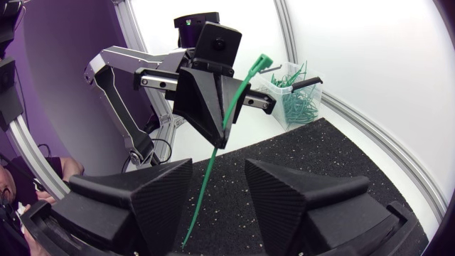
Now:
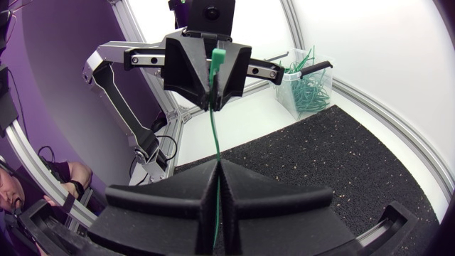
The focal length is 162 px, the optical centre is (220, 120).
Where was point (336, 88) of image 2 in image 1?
[325, 101]
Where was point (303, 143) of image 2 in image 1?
[291, 152]
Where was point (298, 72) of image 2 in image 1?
[290, 87]
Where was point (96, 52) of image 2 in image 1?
[99, 56]
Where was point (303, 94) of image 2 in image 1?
[293, 107]
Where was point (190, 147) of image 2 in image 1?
[181, 151]
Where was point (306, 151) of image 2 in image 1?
[293, 160]
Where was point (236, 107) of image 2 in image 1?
hidden
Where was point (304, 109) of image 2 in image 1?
[293, 121]
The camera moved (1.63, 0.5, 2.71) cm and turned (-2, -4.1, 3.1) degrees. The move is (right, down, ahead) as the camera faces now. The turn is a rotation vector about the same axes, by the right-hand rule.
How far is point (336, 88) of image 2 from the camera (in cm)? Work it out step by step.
Match in image 1: (325, 101)
Lens distortion: too large to triangulate
Estimated depth ≈ 51.6 cm
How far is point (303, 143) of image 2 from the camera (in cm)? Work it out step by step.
Match in image 1: (291, 152)
Lens distortion: too large to triangulate
Estimated depth ≈ 39.0 cm
